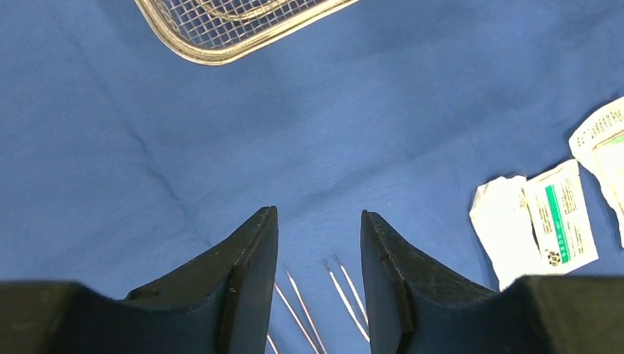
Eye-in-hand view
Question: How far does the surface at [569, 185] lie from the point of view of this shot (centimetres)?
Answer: Depth: 30 cm.

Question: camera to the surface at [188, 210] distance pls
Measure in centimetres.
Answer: 26 cm from the camera.

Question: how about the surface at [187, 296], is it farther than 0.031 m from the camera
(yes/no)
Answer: Yes.

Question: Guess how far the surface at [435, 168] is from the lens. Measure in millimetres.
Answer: Roughly 283 mm from the viewpoint.

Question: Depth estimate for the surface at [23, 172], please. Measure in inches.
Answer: I'd say 9 in.

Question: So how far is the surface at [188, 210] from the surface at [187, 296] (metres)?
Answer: Roughly 0.20 m in a straight line.

